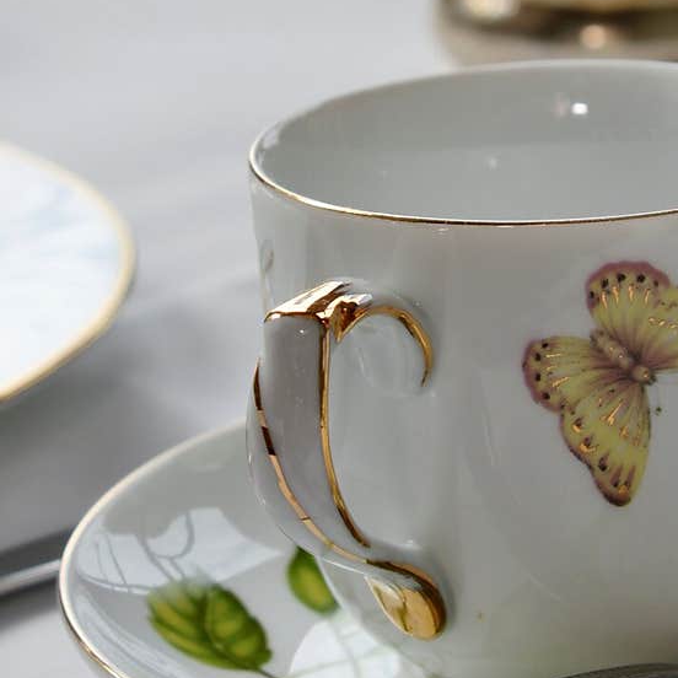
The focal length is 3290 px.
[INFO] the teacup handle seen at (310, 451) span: 1.7 in
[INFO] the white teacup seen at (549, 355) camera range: 16.0 in
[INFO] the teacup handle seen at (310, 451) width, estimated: 0.9 in
